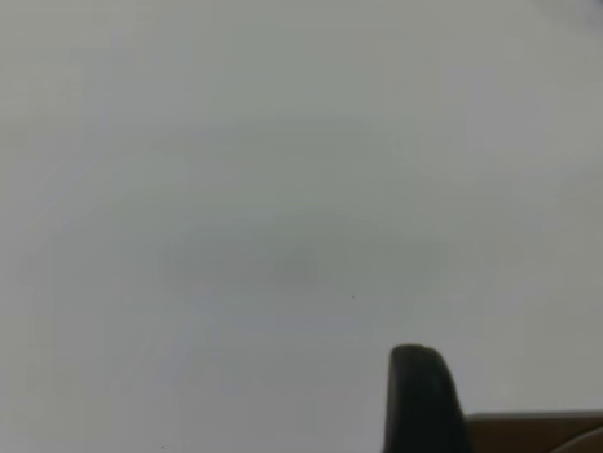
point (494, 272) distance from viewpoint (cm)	50.0
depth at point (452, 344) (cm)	48.0
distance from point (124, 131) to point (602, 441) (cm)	102.4
